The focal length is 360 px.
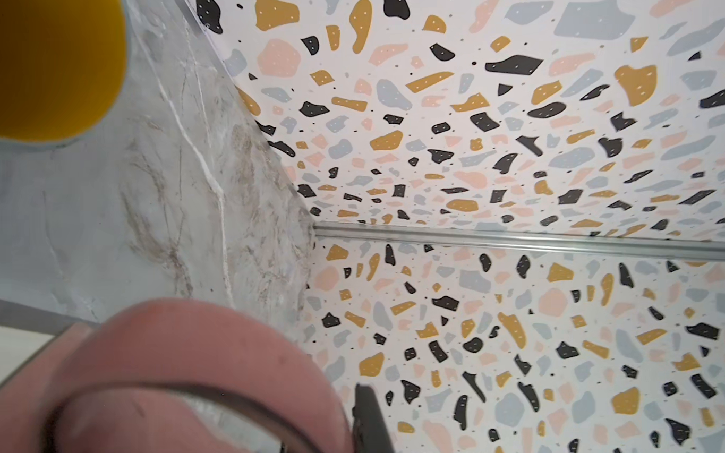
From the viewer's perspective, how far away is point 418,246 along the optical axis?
0.875 m

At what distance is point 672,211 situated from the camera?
68.8cm

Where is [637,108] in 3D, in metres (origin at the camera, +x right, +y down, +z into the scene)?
(0.341, -0.140, 0.459)

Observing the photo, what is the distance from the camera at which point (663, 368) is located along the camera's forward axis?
2.524 ft

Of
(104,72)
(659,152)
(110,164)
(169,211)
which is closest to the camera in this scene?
(104,72)

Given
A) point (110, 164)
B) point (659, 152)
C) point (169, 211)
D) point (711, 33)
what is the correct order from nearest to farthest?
1. point (110, 164)
2. point (169, 211)
3. point (711, 33)
4. point (659, 152)

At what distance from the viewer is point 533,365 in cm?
78.3

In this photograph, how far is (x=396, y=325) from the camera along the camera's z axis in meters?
0.824

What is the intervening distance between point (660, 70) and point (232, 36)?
1.582ft

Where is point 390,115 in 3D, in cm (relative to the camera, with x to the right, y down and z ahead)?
(3.8, -15.0, 51.0)

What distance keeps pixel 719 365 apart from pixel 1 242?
110.8 centimetres

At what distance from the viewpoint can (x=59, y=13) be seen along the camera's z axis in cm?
12.9

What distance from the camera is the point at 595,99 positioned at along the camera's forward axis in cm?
45.1

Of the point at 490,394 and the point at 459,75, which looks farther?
the point at 490,394

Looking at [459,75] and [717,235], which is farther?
[717,235]

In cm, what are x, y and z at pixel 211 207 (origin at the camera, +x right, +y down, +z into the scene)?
(-17.6, -2.1, 40.4)

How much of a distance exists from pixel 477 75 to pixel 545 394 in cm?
63.5

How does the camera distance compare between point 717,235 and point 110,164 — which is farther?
point 717,235

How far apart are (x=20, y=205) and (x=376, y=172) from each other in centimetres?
51.4

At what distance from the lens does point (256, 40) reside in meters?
0.406

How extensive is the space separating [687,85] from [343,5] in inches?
15.70

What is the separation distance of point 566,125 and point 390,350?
540 mm

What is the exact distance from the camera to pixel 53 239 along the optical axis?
0.743 feet
